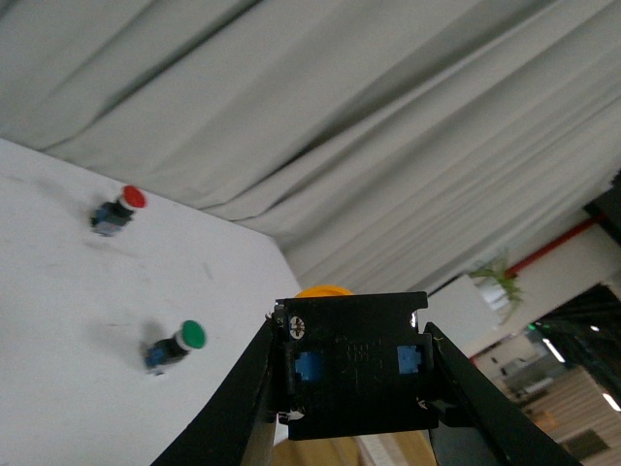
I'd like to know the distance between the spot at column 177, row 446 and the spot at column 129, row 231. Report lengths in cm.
59.2 centimetres
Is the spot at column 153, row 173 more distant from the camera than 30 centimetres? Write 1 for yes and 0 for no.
1
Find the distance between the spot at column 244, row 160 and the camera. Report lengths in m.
0.718 metres
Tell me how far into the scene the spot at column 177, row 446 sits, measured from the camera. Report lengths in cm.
6.0 centimetres
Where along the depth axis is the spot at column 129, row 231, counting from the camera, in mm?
592 millimetres
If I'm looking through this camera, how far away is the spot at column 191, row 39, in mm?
464 millimetres
